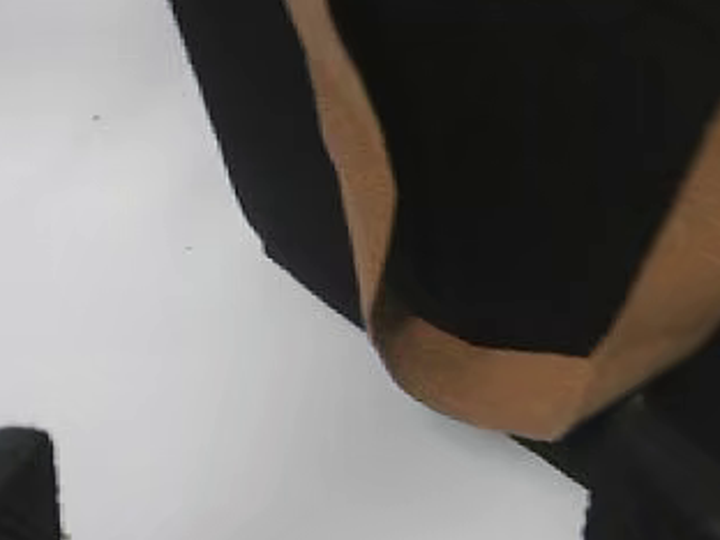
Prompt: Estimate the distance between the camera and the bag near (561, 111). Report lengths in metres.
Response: 0.283 m

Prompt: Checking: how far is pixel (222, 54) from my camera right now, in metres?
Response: 0.351 m

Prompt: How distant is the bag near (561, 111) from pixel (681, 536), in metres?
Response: 0.200 m

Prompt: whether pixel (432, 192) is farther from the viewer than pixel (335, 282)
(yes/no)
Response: no

